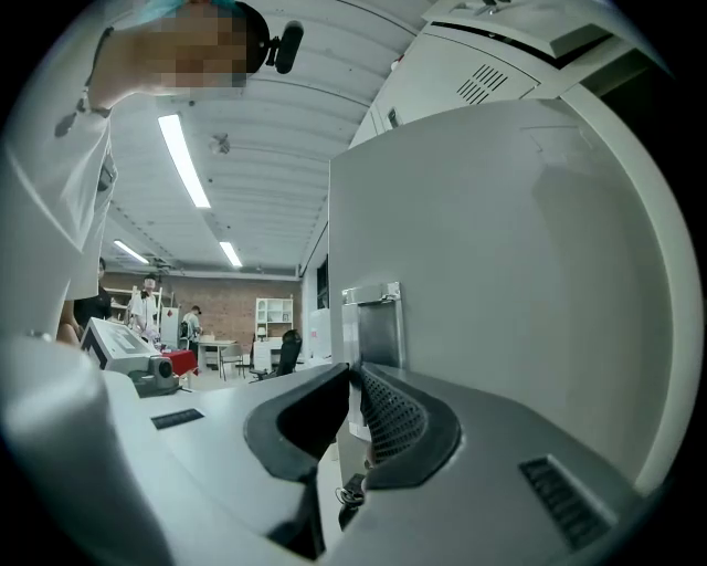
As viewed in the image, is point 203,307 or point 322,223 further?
point 203,307

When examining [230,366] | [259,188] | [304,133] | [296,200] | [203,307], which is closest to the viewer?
[304,133]

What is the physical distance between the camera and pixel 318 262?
3.829 metres

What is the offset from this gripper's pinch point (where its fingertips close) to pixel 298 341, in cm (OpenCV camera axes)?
(-70.3, 70.1, 191.7)

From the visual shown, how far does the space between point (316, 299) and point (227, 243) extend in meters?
2.250

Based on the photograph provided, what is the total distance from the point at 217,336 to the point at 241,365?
123.2 cm

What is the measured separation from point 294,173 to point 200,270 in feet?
13.006

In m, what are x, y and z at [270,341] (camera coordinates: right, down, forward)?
(-2.199, 1.535, 3.975)

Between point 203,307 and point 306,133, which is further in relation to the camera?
point 203,307

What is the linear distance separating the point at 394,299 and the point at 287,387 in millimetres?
79

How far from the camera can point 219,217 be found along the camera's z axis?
2.200 meters

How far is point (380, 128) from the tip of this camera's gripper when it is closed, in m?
0.505

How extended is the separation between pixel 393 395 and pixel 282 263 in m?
4.759

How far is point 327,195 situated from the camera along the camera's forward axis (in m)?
2.135

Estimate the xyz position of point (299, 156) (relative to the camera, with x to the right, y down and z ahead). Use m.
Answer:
(-0.583, -1.365, 1.502)

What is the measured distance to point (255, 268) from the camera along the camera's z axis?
13.809 feet

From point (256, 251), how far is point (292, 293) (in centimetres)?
152.9

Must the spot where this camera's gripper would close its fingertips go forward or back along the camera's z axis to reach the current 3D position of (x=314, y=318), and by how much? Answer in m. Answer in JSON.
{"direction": "forward", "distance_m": 1.422}

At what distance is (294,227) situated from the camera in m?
2.817

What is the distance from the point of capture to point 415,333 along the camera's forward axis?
0.323 feet

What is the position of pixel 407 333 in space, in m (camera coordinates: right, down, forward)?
(0.034, 0.032, 0.100)

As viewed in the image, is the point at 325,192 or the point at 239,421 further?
the point at 325,192

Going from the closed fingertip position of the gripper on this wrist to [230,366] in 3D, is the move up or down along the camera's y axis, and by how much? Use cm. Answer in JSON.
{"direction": "down", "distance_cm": 184.3}

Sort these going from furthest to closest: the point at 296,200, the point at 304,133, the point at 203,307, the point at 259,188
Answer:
the point at 203,307 → the point at 296,200 → the point at 259,188 → the point at 304,133

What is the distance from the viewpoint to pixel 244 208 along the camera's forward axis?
7.062 ft

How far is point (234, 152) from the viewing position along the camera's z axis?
49.57 inches

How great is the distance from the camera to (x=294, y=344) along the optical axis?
6.423 ft
